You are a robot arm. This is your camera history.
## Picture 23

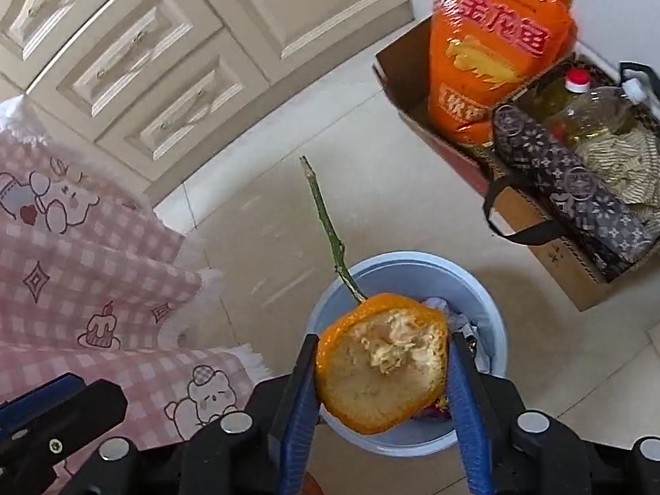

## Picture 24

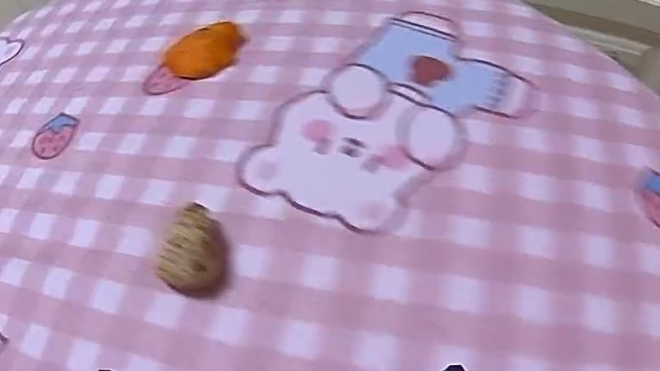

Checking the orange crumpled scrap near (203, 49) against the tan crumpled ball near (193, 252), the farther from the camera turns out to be the orange crumpled scrap.
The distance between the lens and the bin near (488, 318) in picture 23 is 18.8 in.
